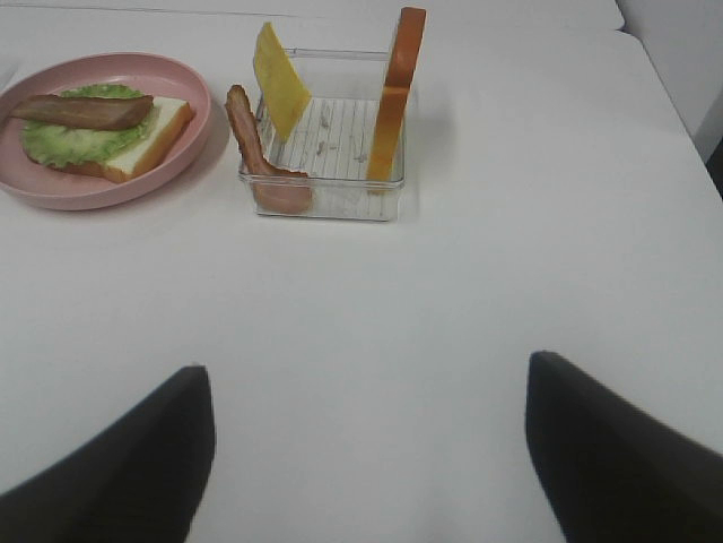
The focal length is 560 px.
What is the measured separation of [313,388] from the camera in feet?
1.241

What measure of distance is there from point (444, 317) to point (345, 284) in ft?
0.261

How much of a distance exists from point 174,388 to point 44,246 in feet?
1.372

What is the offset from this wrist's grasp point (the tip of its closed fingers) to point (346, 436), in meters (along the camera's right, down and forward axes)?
(-0.010, 0.085, 0.237)

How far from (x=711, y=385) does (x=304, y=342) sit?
0.276m

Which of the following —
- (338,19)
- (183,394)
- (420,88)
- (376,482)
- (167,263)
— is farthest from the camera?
(338,19)

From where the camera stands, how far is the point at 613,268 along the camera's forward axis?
0.445 metres

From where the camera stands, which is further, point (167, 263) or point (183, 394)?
point (167, 263)

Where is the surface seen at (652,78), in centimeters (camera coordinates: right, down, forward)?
(31.1, -18.4, 61.0)

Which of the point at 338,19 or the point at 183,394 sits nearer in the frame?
the point at 183,394

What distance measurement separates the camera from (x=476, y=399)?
373 mm

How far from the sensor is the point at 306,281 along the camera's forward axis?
1.431ft

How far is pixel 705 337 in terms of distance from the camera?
1.328 ft

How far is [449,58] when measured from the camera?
2.082ft

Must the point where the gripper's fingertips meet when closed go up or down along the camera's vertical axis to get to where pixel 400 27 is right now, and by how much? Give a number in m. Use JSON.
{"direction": "up", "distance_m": 0.201}

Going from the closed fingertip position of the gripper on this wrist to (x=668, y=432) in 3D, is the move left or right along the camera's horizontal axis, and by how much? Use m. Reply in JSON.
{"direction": "right", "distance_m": 0.046}

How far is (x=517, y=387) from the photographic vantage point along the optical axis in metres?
0.379

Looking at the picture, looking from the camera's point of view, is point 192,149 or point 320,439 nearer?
point 320,439

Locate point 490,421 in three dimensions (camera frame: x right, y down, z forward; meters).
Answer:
(0.083, 0.109, 0.364)

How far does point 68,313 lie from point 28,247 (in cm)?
8.2

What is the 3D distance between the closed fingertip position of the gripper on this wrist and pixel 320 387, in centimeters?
26.7

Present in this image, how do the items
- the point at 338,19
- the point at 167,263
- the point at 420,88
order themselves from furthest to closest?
the point at 338,19
the point at 420,88
the point at 167,263

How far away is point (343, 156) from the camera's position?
52.9 centimetres

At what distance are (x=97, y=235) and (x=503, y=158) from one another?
360 mm

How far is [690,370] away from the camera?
38.8 centimetres

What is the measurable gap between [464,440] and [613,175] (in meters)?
0.293

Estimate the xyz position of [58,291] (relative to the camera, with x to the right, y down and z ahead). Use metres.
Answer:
(-0.228, 0.030, 0.429)
